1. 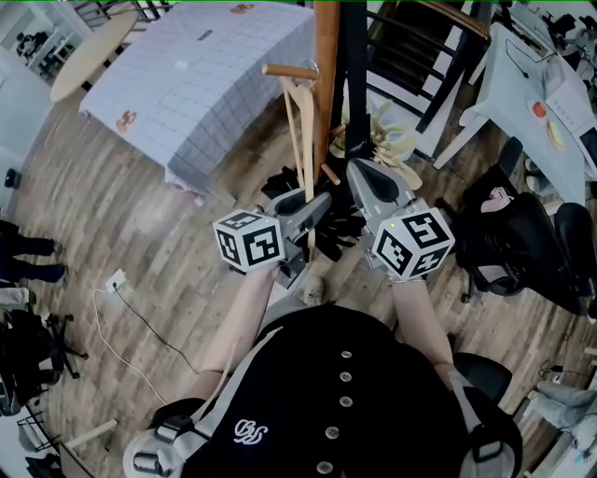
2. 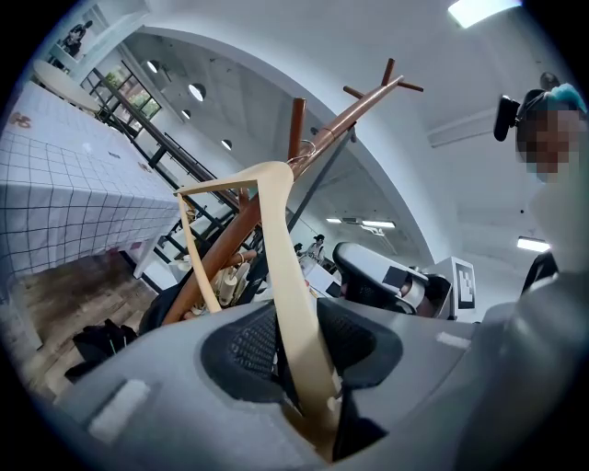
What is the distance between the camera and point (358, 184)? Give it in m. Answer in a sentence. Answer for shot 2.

Seen from the camera, point (358, 184) lies at a depth of 3.50 m.

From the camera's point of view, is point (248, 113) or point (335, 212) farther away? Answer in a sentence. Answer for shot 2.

Of point (335, 212) and point (248, 113), the more distant from the viewpoint is point (335, 212).

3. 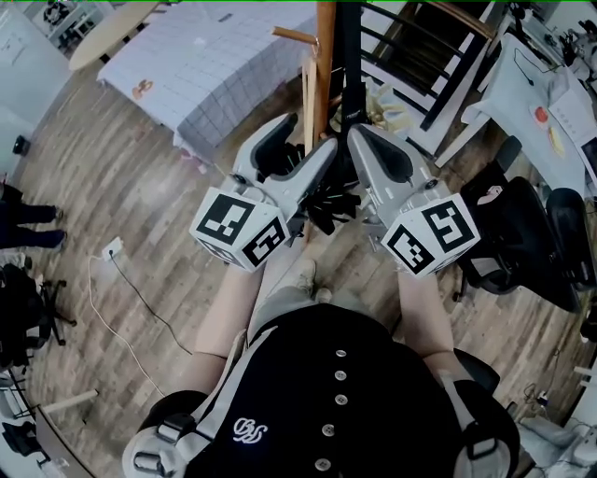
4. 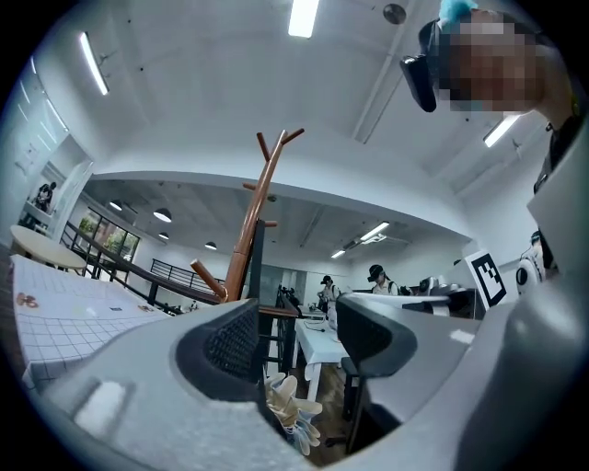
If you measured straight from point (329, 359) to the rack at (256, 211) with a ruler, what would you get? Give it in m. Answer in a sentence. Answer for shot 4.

Measured point to point, point (329, 359) and the rack at (256, 211) are 1.08 m apart.

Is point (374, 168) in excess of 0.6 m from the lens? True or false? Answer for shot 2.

true

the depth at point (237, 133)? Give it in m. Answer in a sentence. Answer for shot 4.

Measured from the camera, point (237, 133) is 1.72 m away.

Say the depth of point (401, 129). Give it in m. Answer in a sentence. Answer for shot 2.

The z-distance from the camera to point (401, 129) is 1.28 m.

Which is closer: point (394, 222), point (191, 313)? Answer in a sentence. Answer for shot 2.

Of point (191, 313) and point (394, 222), the one nearer the lens is point (191, 313).

